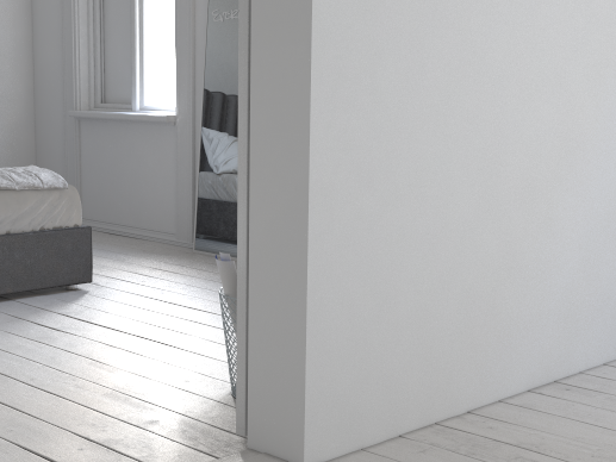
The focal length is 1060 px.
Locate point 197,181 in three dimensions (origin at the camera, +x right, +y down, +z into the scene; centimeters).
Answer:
(-67, -30, 641)

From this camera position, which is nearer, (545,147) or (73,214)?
(545,147)

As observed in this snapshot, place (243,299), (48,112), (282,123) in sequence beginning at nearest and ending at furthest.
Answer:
1. (282,123)
2. (243,299)
3. (48,112)

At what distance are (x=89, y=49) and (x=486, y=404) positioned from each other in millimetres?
4782

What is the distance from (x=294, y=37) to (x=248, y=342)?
2.79 feet

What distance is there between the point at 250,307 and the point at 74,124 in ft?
15.8

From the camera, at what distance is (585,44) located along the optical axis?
12.0 feet

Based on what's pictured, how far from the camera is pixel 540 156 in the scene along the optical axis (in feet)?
11.5

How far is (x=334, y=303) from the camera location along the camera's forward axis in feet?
9.37

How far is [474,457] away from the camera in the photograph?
2.95 m

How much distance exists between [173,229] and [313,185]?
4.13m

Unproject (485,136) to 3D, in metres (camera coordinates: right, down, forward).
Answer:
(0.55, -0.29, 3.28)

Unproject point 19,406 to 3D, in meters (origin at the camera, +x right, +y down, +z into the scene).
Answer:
(-0.92, 0.56, 3.33)

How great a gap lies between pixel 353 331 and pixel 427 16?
2.99 ft

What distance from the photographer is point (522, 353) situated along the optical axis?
358 cm

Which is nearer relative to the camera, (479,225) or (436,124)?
(436,124)

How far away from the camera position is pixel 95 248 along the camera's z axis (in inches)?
258

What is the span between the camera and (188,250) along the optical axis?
6.52m

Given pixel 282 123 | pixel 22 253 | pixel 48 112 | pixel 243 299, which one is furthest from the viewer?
pixel 48 112

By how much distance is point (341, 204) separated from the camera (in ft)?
9.29

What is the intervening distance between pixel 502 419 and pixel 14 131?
5335 millimetres

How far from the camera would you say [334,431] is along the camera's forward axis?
115 inches

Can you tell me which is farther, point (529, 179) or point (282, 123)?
point (529, 179)
